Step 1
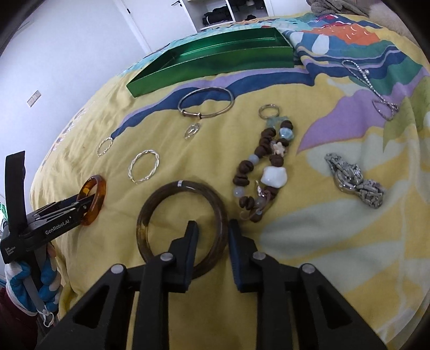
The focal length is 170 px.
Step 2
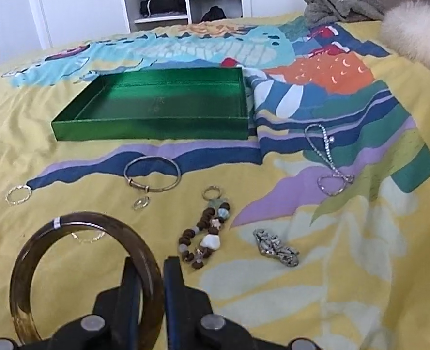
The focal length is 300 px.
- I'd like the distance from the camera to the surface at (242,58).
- 690mm
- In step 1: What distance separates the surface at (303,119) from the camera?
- 121mm
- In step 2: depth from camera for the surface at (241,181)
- 342mm
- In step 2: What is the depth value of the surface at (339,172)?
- 338mm
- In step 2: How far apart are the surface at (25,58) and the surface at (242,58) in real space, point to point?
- 1078mm
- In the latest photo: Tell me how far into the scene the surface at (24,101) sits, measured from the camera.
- 583mm
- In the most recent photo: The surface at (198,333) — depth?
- 71mm
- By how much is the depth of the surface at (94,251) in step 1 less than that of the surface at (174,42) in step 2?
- 765mm
